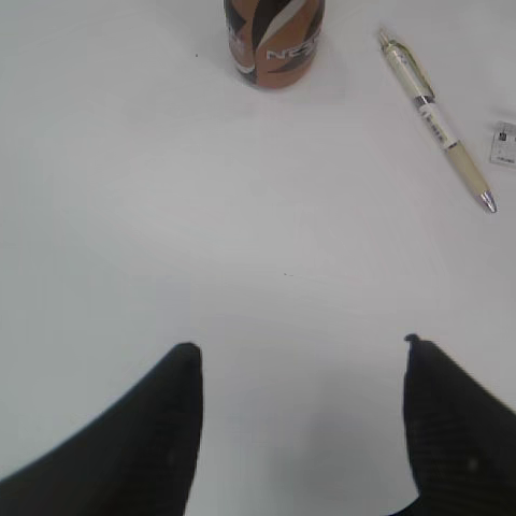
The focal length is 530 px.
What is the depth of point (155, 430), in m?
0.085
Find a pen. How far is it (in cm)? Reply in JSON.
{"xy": [409, 72], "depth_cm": 36.5}
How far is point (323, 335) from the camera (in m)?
0.359
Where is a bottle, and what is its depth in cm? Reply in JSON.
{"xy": [273, 32], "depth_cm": 28.4}
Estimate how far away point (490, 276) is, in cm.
37.0
